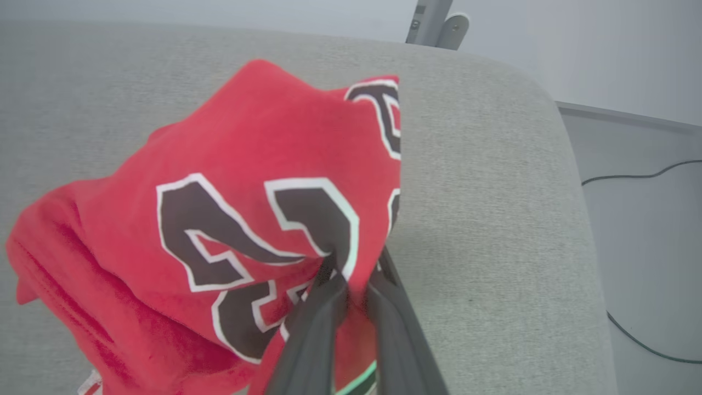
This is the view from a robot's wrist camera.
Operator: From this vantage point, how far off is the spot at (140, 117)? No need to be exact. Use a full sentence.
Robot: Relative to the camera, the spot at (140, 117) sits at a depth of 23 cm.
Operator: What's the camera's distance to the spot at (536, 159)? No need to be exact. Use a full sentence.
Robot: In camera coordinates, the spot at (536, 159) has a depth of 27 cm.
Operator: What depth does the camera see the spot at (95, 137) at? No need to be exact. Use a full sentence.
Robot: From the lens, the spot at (95, 137) is about 22 cm away.
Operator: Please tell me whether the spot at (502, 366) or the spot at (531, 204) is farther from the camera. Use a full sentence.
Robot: Of the spot at (502, 366) and the spot at (531, 204), the more distant from the viewpoint is the spot at (531, 204).
